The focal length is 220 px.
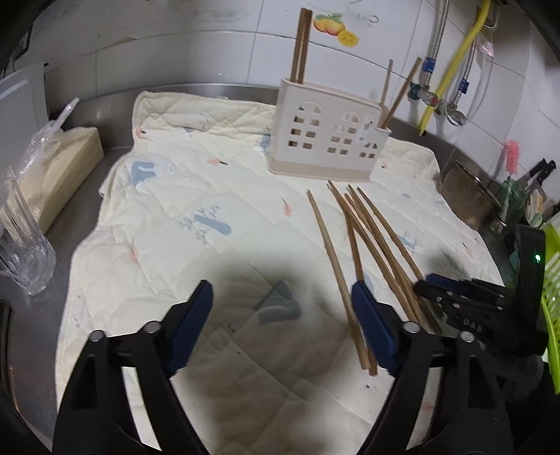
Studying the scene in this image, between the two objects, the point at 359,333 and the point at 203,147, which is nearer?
the point at 359,333

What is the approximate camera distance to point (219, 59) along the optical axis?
292 mm

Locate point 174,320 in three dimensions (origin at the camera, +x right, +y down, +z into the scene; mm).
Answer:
(-42, 37, 71)

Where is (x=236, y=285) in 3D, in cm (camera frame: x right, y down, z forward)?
(-4.1, 5.3, 18.5)

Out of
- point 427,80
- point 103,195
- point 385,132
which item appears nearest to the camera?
point 103,195

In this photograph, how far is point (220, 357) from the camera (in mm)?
136

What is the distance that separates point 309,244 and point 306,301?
0.230ft

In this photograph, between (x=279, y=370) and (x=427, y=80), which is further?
(x=427, y=80)

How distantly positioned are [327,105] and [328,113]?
13 millimetres

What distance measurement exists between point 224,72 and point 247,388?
17.76 inches

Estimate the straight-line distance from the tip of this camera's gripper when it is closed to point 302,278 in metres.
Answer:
0.08

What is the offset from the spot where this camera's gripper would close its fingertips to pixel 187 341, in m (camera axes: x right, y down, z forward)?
(-0.037, 0.011, -0.061)

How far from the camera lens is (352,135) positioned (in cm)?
29.3

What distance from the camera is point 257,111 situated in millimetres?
341

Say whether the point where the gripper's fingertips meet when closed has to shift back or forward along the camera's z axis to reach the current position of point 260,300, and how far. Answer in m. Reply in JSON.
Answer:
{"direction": "forward", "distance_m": 0.049}

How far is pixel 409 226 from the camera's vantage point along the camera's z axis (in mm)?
301

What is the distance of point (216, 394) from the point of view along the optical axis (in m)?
0.11

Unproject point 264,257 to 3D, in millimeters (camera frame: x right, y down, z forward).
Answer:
(-18, 31, 214)

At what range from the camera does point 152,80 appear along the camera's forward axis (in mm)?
283

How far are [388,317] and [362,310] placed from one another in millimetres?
19

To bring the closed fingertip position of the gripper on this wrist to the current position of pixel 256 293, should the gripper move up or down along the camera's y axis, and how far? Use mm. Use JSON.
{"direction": "down", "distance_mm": 25}

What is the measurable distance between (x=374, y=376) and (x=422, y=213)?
0.31 metres

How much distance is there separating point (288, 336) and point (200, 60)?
17.21 inches

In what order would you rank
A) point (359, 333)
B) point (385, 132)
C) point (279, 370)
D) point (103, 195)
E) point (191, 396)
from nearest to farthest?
1. point (191, 396)
2. point (279, 370)
3. point (359, 333)
4. point (103, 195)
5. point (385, 132)

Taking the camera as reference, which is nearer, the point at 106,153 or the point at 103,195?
the point at 103,195

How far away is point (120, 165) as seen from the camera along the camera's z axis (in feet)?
0.79

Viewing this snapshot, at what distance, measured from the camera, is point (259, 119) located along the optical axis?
13.83 inches
